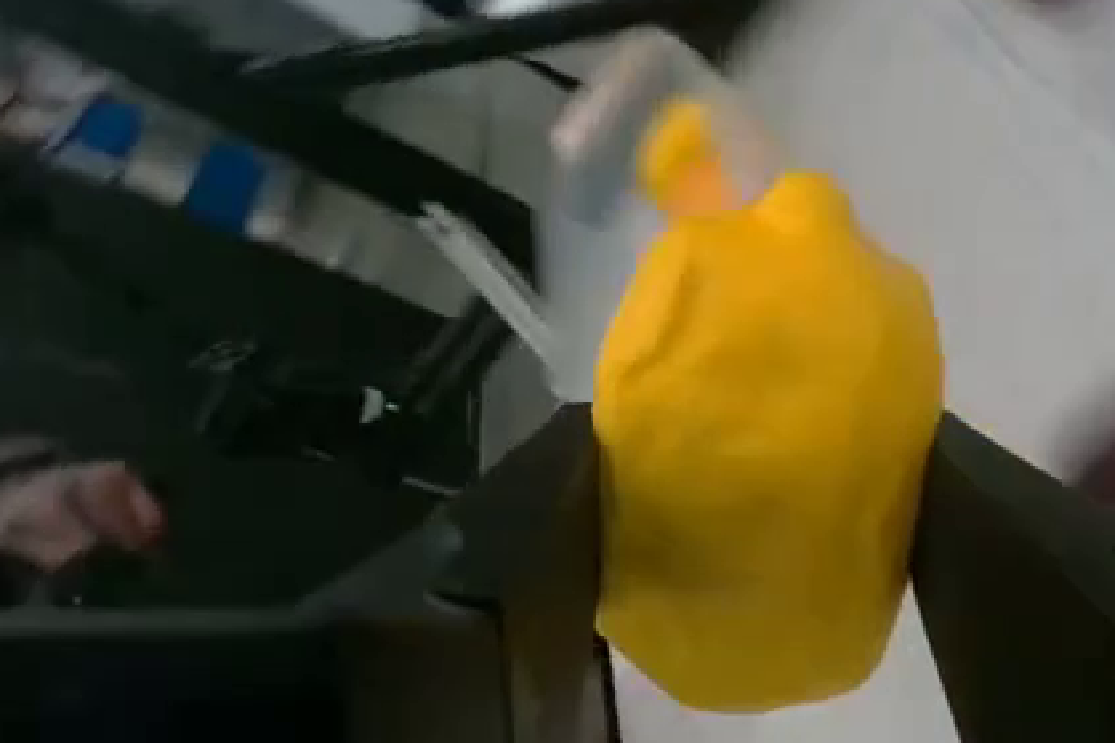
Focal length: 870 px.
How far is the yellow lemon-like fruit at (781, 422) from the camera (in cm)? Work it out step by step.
Actual span ≈ 3.7 cm
Opposite edges: (598, 385), (929, 453)
Span in the image = √((929 - 598)² + (453 - 385)²) = 338 px
Distance from the camera = focal length · actual span / span in the image = 870 · 3.7 / 338 = 9.5 cm
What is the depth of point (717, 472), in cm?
9.0
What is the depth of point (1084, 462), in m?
0.230
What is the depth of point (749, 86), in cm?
51.4
